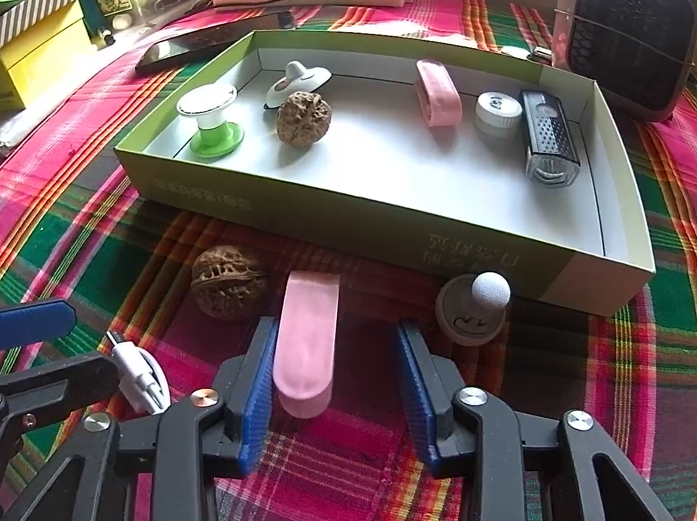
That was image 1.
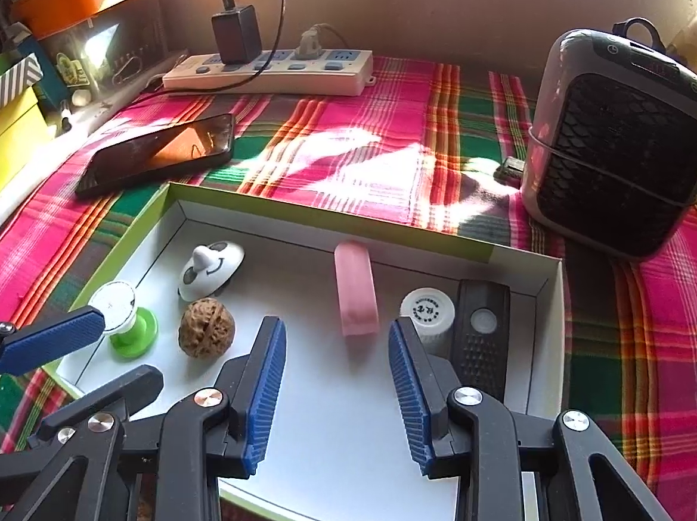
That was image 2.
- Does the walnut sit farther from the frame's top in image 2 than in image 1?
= yes
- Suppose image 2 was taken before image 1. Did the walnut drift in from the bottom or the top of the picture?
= the bottom
